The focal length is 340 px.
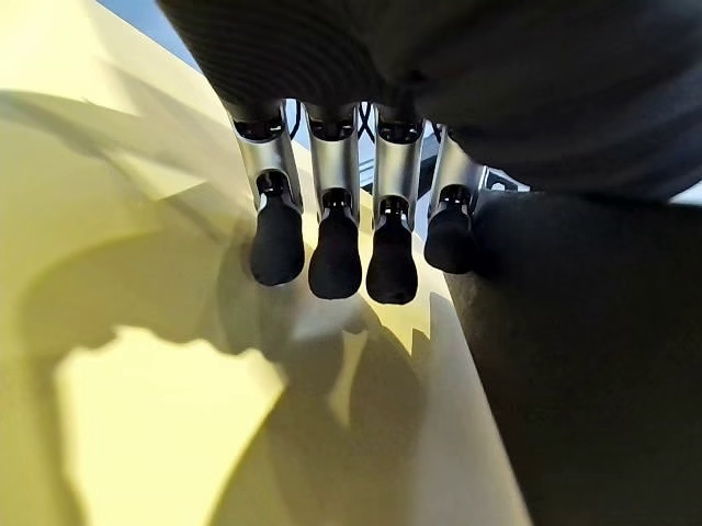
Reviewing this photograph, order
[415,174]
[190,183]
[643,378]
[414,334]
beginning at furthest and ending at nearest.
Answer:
[414,334], [415,174], [190,183], [643,378]

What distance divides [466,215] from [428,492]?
0.08 metres

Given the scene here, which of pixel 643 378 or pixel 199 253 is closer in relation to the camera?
pixel 643 378

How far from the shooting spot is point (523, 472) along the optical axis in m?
0.07

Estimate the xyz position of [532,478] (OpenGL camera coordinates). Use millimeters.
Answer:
(32, -36, -63)

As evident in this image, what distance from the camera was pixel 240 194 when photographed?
0.371 feet

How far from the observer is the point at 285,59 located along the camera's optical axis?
65mm

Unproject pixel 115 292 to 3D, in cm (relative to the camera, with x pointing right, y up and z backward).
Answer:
(-4.2, -0.1, -6.0)

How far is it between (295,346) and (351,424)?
0.03m

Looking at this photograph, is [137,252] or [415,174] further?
[415,174]

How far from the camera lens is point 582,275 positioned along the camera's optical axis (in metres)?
0.06

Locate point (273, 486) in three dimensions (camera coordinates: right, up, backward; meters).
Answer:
(-0.015, -0.037, -0.063)

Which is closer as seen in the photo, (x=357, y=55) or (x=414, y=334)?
(x=357, y=55)

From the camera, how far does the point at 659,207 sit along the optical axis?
4.9cm

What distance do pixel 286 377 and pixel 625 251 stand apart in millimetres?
70

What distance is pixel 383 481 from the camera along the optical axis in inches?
3.40

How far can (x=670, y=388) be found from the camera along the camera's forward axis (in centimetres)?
4.4

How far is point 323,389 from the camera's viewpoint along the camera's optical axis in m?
0.09

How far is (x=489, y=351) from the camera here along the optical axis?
0.265ft

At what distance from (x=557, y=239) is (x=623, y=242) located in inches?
0.53

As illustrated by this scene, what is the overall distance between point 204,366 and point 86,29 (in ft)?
0.33

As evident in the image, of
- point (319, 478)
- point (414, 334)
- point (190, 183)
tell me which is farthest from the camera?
point (414, 334)

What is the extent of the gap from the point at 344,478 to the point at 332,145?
0.09m
